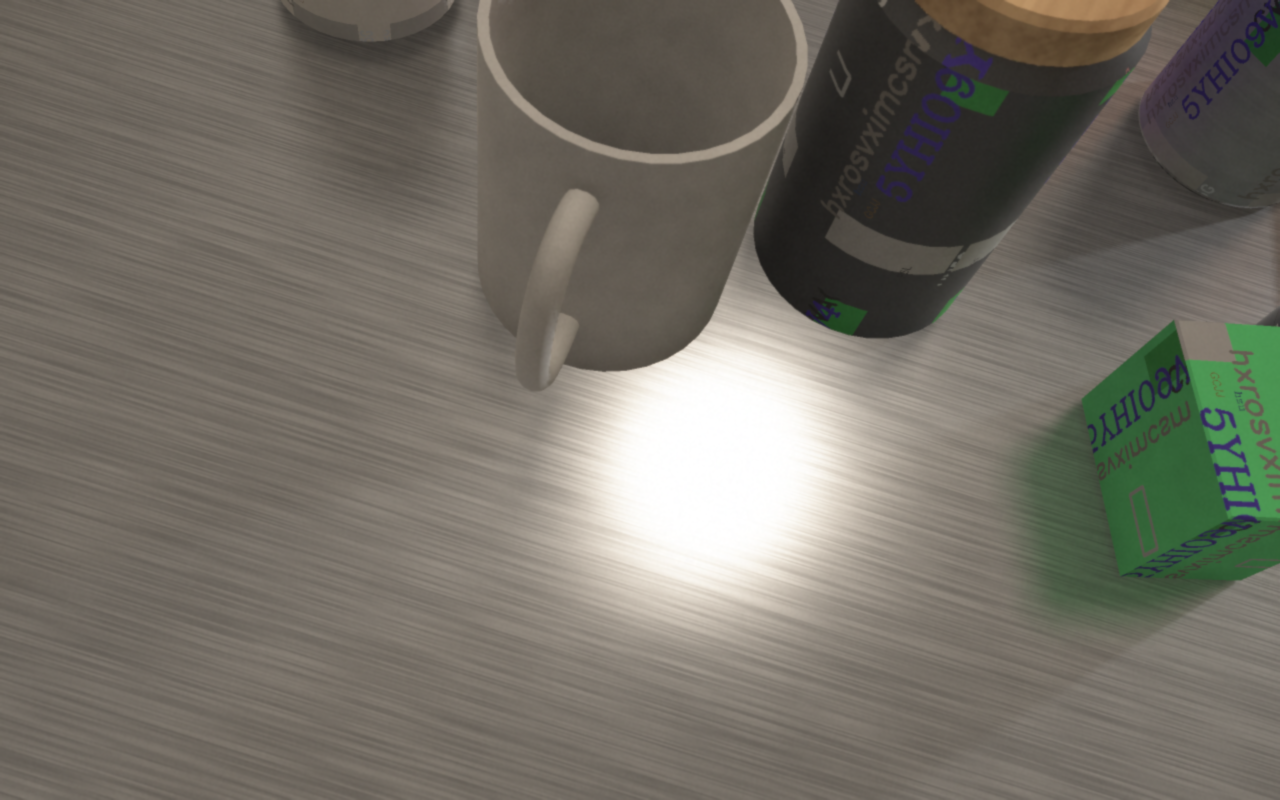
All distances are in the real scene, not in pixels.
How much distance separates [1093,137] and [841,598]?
0.791ft

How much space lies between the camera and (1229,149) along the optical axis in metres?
0.41

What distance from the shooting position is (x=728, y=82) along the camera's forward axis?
0.33 m

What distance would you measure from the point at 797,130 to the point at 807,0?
0.15 meters

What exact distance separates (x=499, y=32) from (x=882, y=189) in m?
0.12

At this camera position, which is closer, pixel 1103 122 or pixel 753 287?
pixel 753 287

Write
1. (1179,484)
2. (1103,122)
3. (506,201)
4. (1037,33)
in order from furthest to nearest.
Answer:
(1103,122) > (1179,484) > (506,201) > (1037,33)

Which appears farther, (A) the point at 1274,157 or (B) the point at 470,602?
(A) the point at 1274,157

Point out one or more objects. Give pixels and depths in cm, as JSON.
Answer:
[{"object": "mug", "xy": [627, 198], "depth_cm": 27.2}]

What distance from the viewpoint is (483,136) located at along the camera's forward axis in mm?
294

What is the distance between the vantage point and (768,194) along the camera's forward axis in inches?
14.39

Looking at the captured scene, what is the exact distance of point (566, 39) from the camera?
330 mm

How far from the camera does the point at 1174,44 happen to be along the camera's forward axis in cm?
47.3

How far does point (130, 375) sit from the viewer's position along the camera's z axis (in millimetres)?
333

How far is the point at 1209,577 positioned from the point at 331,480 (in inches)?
11.53

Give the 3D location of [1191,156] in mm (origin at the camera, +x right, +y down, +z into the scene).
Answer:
(222, -98, 419)

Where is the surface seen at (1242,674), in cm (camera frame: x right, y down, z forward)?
(19.8, 9.0, 34.1)

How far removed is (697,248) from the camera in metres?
0.30
